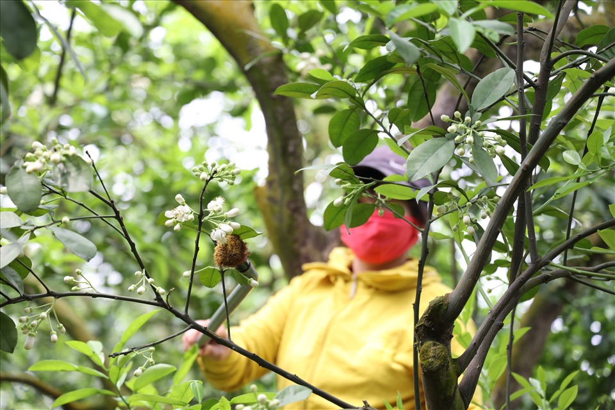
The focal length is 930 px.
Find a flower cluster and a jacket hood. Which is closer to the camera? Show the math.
Flower cluster: at (469, 136), depth ≈ 113.4 cm
Jacket hood: at (371, 278), depth ≈ 187.9 cm
Compare the depths: 113.4 < 187.9
Closer: flower cluster
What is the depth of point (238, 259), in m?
1.19
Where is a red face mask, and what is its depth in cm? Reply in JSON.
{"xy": [380, 237], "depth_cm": 187.1}
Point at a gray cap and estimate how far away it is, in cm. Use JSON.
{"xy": [392, 168], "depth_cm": 179.8}
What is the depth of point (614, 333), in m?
2.27
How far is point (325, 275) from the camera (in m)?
2.00
